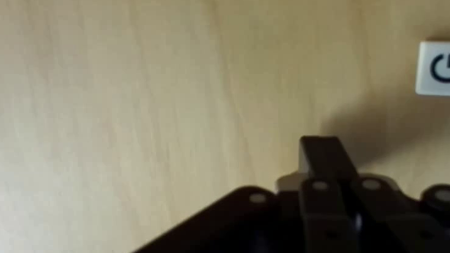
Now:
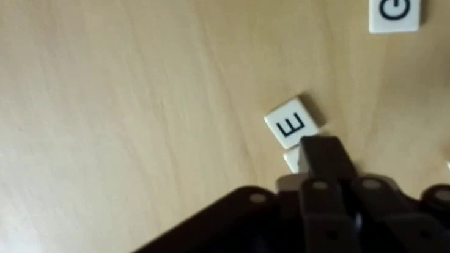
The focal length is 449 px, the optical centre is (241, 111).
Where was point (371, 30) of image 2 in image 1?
[418, 90]
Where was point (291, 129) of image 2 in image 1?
hidden
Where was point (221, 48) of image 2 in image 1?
[242, 93]
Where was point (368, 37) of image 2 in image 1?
[414, 98]
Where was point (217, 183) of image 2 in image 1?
hidden
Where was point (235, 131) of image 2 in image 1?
hidden
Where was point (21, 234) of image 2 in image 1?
out of view
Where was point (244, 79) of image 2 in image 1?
[266, 130]
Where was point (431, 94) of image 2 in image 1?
out of view
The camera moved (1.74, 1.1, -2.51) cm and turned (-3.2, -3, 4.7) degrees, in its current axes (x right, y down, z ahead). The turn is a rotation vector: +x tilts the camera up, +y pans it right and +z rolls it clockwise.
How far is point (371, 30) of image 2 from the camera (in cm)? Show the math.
Same point in image 1: (418, 90)
Lens distortion: small
With the camera's turn undone = (418, 90) rotated by (3.2, 3, -4.7) degrees = (443, 48)
Parallax in x = 443 - 371 = 72 px
Pixels from centre = 443 - 241 = 202 px
Depth = (focal length * move right - pixels from centre * move ahead) / parallax = (449 * 1.74 - 202 * (-2.51)) / 72 = (781.26 - (-507.02)) / 72 = 1288.28 / 72 = 17.9 cm
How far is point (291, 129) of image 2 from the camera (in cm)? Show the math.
Same point in image 1: hidden, so can't triangulate
Depth by eye ~ 20.1 cm
